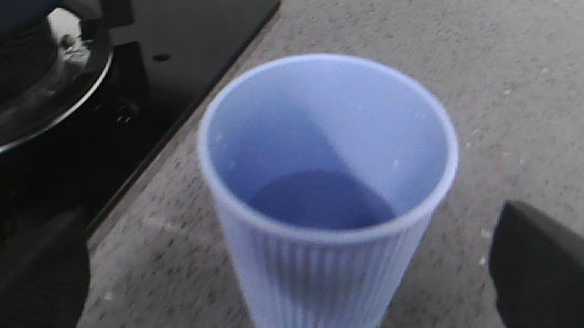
**So how far away from us is the light-blue cup in this picture? Roughly is fine.**
23 centimetres

**i wonder if the light-blue cup is wider than 9.9 centimetres**
no

